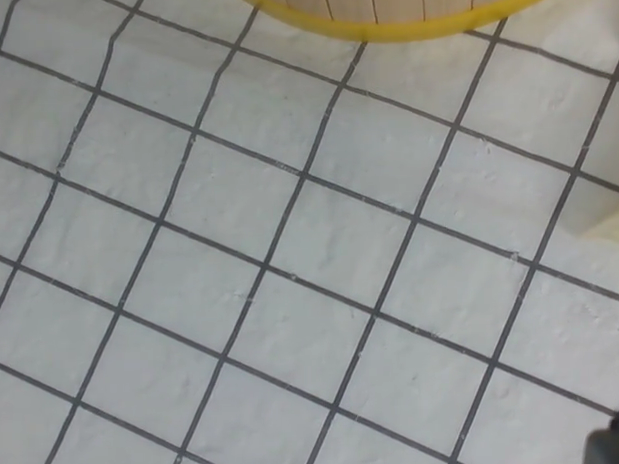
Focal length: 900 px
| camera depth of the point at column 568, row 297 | 13.2 inches. |
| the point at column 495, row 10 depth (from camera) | 14.1 inches. |
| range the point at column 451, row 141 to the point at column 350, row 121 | 1.6 inches. |
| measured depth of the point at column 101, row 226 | 14.7 inches. |
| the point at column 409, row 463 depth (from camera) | 13.1 inches. |
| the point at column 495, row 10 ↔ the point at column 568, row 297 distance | 4.5 inches. |
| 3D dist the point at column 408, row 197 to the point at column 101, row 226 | 5.0 inches. |
